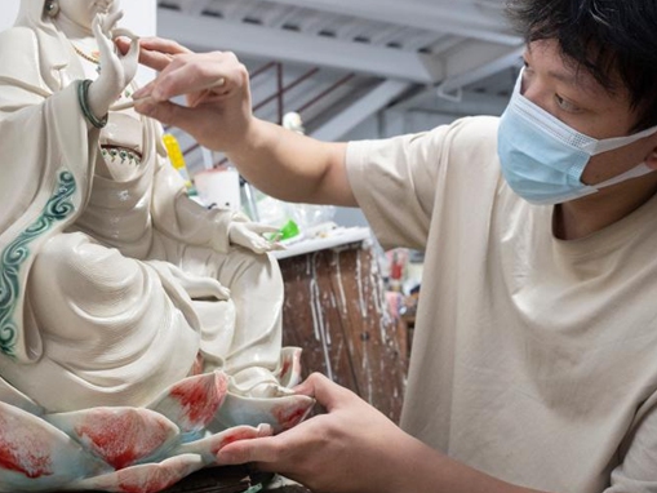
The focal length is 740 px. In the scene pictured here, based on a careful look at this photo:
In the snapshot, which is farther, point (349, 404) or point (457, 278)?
point (457, 278)

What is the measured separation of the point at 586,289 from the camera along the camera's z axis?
4.04 ft

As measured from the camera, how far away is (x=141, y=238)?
1451 mm

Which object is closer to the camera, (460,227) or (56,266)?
(56,266)

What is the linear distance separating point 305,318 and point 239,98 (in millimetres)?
1068

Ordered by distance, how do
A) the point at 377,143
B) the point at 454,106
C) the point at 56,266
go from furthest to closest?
the point at 454,106
the point at 377,143
the point at 56,266

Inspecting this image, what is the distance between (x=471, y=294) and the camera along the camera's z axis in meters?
1.40

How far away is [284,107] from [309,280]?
5673 millimetres

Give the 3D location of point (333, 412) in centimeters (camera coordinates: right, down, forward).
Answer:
(1, 25, 113)

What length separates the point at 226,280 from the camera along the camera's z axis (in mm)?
1445

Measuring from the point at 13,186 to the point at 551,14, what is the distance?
92cm

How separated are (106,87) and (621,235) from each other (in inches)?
34.5

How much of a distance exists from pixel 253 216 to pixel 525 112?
146cm

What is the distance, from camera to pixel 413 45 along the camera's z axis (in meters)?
7.20

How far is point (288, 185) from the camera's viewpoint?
1.60 m

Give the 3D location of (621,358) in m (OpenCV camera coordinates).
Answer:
(0.46, 0.18, 1.15)

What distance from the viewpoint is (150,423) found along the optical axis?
111 centimetres

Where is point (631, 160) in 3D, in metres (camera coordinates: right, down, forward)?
(0.51, -0.14, 1.20)

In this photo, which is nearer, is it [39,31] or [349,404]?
[349,404]

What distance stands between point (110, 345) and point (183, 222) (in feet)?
1.22

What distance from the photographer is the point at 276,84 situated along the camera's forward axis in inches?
289

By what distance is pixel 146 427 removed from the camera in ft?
3.64

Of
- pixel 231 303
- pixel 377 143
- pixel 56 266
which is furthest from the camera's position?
pixel 377 143
